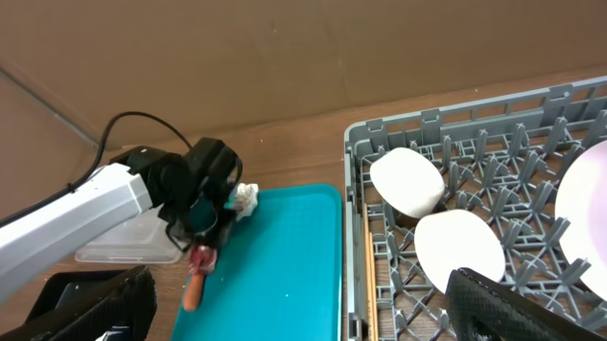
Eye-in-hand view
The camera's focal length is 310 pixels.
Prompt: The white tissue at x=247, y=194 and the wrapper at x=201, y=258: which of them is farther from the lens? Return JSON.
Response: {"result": "white tissue"}

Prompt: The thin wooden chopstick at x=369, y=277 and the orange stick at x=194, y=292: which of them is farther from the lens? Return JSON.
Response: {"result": "orange stick"}

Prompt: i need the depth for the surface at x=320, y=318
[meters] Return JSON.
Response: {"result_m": 0.489}

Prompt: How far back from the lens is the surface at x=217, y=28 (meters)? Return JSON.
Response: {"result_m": 0.619}

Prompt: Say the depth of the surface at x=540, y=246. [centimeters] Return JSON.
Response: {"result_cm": 43.3}

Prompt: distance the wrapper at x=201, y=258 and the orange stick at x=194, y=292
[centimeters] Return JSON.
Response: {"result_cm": 9.7}

